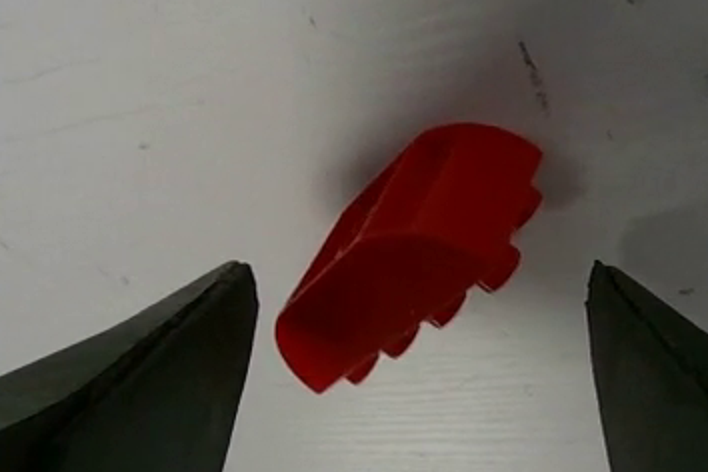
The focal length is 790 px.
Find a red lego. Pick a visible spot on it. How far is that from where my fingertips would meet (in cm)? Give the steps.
Where the fingertips would meet: at (421, 283), depth ≈ 14.9 cm
Red lego: at (425, 235), depth ≈ 12.7 cm
Ahead = object depth - fingertip depth = 12.7 - 14.9 = -2.2 cm
Right of the fingertips ≈ 0.2 cm
Down from the fingertips ≈ -1.0 cm
Total distance = √(ahead² + right² + down²) = √((-2.2)² + 0.2² + (-1.0)²) = 2.4 cm
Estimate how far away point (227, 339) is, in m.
0.132
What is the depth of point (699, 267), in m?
0.154
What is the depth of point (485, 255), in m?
0.127
